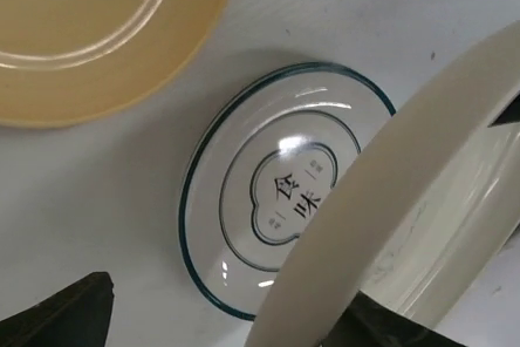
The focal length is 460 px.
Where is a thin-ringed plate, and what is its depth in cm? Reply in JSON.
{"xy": [275, 150], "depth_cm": 30.9}
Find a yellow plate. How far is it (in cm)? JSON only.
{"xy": [35, 35], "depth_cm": 21.9}
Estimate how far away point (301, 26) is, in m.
0.289
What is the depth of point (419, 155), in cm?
9.7
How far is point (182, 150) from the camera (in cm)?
28.6
